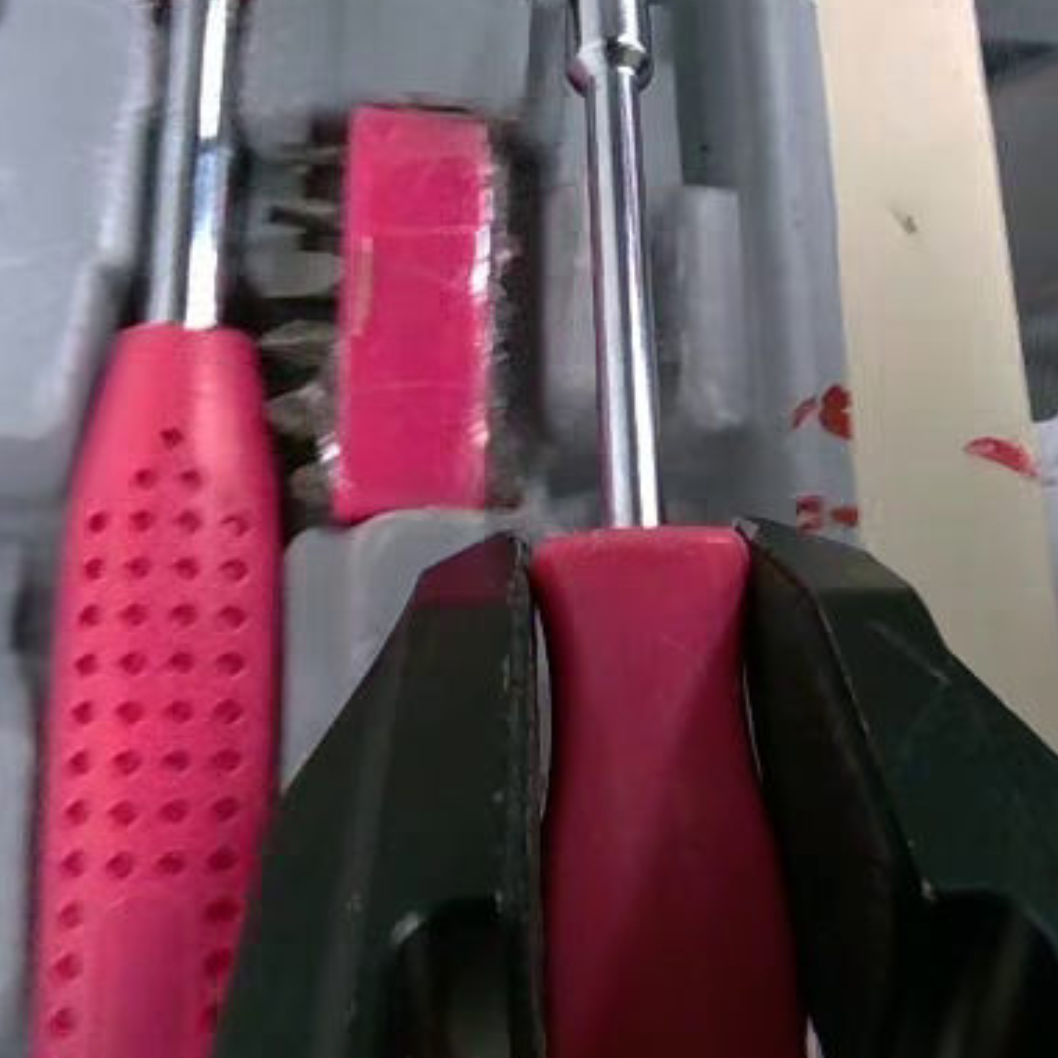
> When the red bit holder at (410,302) is moved to the red-handled driver, does it go right or left in the photo?
Right
> Is the width of the red bit holder at (410,302) over 1.4 inches? (yes/no)
No
